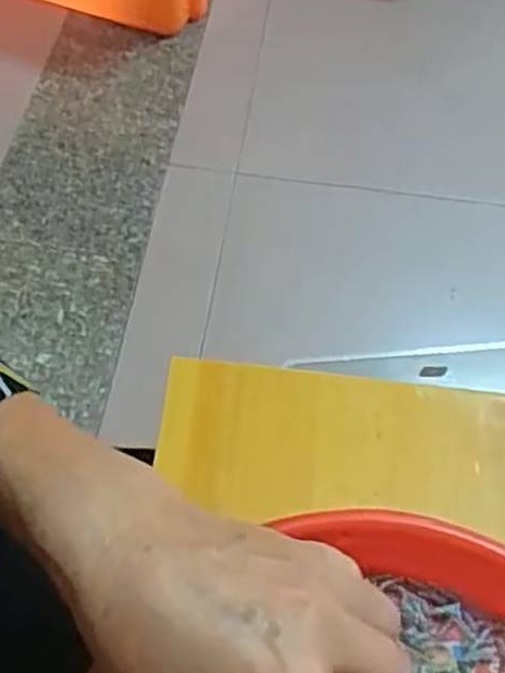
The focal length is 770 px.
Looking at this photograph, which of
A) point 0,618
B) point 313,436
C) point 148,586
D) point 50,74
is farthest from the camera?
point 50,74

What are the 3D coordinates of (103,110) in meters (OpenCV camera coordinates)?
(-0.233, -0.354, 1.149)

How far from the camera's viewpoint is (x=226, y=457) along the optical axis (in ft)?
1.311

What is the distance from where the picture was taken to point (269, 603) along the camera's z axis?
10.03 inches

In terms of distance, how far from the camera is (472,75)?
1.742 metres

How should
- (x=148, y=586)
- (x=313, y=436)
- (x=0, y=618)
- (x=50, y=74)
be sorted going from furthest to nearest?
(x=50, y=74), (x=0, y=618), (x=313, y=436), (x=148, y=586)

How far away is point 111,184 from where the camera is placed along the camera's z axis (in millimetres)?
1086

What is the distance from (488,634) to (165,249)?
93.5 centimetres

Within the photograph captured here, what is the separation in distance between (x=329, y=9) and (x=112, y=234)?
2.420 ft

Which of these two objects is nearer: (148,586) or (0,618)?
(148,586)

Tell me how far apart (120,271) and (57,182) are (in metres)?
0.188

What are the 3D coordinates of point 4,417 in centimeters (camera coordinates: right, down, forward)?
(-9.5, 3.0, 29.0)

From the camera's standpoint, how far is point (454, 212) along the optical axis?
1.096 m

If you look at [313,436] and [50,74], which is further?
[50,74]

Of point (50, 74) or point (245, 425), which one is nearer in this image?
point (245, 425)

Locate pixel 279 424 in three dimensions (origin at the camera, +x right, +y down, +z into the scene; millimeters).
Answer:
(12, 42, 395)

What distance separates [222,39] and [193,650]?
5.151ft

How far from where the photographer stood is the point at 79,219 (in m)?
1.052

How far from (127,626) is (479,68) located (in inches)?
67.49

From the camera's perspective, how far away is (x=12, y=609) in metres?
0.459

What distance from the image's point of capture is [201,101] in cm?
178.7

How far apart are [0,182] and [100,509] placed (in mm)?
919

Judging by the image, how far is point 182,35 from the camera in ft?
4.039
